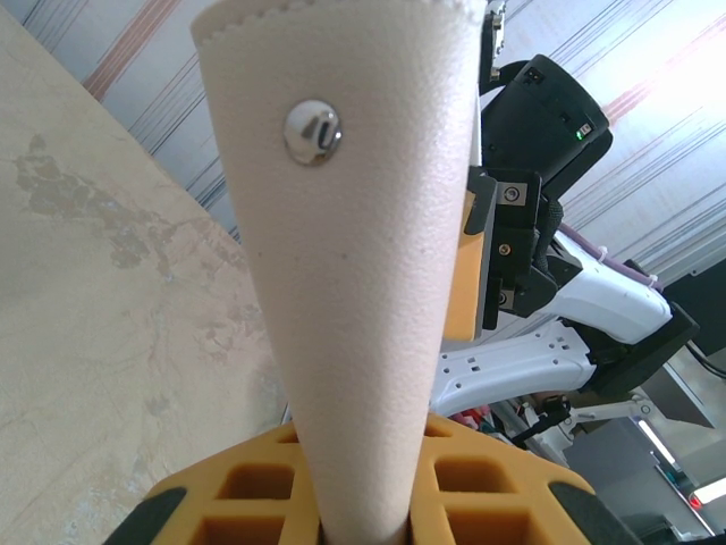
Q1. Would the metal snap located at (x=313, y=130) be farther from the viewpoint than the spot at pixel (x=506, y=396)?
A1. no

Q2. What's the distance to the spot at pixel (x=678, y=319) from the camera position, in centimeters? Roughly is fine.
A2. 42 cm

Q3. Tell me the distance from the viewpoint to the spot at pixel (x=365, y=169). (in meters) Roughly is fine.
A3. 0.04 m

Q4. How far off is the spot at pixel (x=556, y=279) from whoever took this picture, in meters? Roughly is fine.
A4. 0.32 m

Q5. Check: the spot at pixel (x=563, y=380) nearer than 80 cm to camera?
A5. yes

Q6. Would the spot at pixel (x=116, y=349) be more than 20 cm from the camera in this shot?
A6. yes

